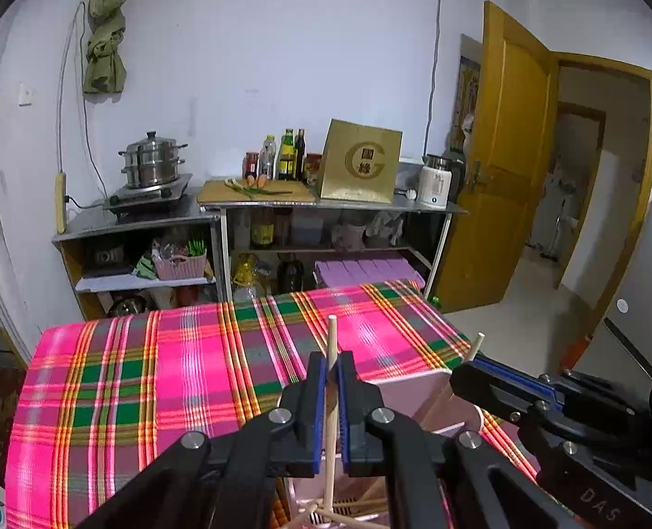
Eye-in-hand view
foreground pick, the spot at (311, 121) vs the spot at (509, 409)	The spot at (509, 409)
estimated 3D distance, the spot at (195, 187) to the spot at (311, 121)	2 ft
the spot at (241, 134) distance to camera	4 ft
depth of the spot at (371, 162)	3 ft
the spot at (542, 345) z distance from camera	5 ft
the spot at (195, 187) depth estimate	4 ft
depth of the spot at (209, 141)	4 ft
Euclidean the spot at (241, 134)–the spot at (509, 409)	5 ft
